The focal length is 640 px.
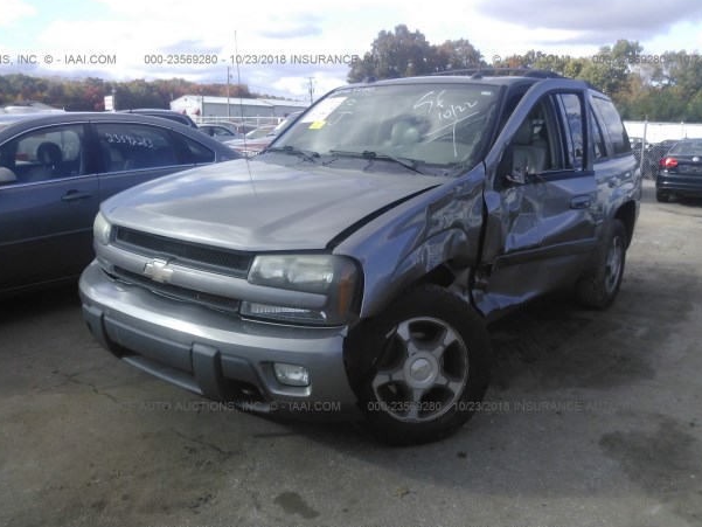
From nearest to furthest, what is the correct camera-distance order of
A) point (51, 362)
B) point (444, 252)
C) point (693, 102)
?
point (444, 252), point (51, 362), point (693, 102)

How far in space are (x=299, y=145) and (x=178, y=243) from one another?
5.14 feet

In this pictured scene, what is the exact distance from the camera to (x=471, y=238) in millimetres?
3306

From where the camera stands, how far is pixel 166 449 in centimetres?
310

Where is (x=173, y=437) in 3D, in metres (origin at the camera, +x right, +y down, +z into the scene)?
(-0.89, 0.87, 3.21)

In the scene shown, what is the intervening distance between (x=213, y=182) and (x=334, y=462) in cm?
162

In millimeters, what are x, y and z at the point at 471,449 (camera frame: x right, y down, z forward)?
(589, 909, 3128)

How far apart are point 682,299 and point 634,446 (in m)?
3.29

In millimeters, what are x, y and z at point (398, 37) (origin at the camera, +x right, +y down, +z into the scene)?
(2419, -11379, 32324)

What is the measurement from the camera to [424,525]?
8.40ft

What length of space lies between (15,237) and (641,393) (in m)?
4.28

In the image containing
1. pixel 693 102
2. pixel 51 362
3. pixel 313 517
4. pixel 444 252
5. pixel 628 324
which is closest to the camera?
pixel 313 517

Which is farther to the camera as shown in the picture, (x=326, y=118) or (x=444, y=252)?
(x=326, y=118)

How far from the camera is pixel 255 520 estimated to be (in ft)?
8.48

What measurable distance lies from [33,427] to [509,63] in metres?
33.1

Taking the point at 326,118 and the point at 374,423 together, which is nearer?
the point at 374,423

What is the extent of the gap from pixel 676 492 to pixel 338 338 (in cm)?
165

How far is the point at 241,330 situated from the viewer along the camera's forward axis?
271 centimetres

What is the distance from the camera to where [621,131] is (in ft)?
18.5

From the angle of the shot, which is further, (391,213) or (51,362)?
(51,362)

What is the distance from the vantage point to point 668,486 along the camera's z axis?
284 centimetres

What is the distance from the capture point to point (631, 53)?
64.8 m

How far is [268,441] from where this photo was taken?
3183 millimetres
